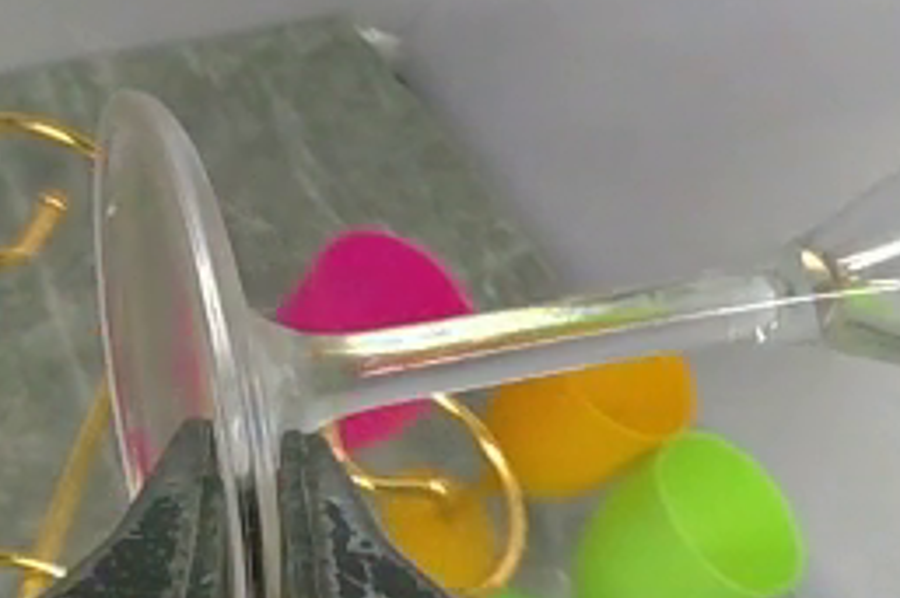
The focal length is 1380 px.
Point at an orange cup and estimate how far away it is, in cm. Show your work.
Pixel: (576, 428)
Opposite edges: (502, 449), (690, 409)
Size in pixels = √((690 − 502)² + (449 − 409)²) = 192 px
Physical size ≈ 9.2 cm
Depth = focal length × physical size / size in pixels = 1380 × 9.2 / 192 = 66.1 cm
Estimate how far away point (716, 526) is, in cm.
66.7
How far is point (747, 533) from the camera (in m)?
0.66
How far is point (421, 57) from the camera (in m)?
1.03
